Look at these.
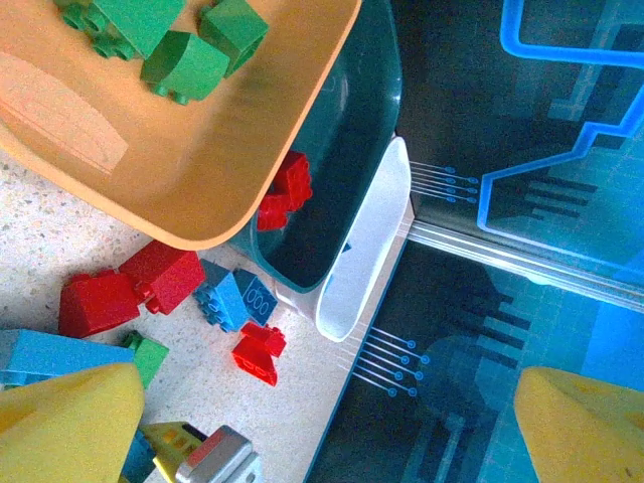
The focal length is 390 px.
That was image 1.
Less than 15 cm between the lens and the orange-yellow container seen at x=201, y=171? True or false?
False
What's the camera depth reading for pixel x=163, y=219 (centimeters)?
21.5
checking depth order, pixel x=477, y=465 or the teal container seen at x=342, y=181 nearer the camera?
teal container seen at x=342, y=181
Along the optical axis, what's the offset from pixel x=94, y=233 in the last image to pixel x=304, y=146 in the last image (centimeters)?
16.5
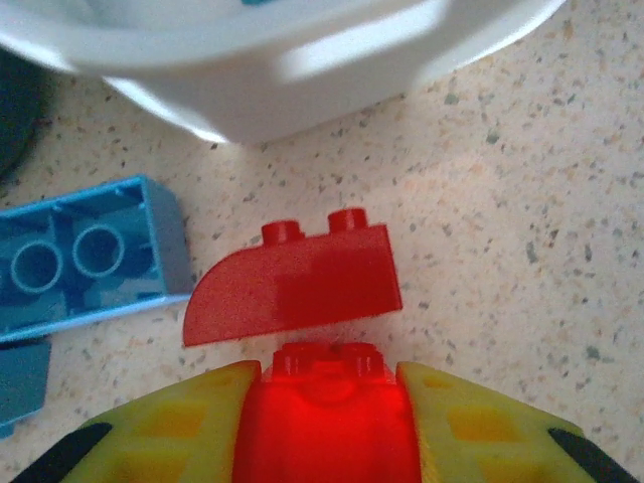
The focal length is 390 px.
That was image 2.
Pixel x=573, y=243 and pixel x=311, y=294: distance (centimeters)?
8.2
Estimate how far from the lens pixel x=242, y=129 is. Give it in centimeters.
10.0
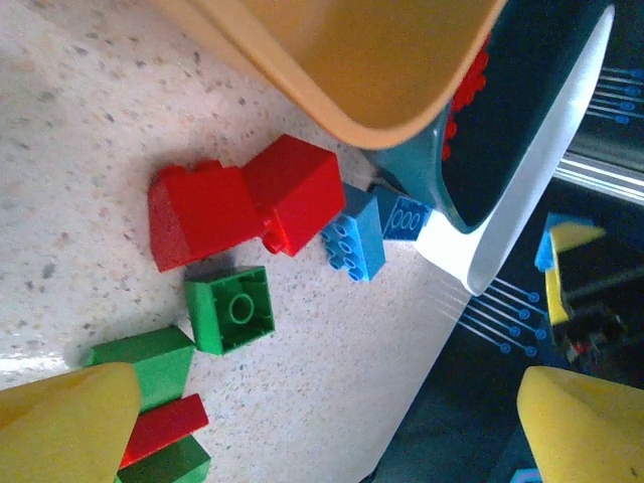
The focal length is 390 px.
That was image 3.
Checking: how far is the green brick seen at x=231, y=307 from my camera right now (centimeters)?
17.4
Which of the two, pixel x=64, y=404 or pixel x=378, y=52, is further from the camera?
pixel x=378, y=52
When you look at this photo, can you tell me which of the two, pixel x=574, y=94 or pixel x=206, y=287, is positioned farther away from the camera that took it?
pixel x=574, y=94
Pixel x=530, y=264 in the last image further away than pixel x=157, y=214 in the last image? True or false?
True
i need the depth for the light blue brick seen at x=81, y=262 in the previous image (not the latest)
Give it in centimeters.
9.5
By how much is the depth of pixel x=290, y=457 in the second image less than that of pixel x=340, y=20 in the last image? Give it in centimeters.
8.9
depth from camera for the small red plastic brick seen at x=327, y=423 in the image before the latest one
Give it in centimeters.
6.7
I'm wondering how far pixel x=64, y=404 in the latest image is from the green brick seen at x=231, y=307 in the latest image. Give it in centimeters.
10.4
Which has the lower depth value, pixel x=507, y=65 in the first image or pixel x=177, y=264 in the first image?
pixel x=177, y=264 in the first image
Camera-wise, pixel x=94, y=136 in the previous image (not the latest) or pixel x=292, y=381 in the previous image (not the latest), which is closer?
pixel x=292, y=381 in the previous image (not the latest)
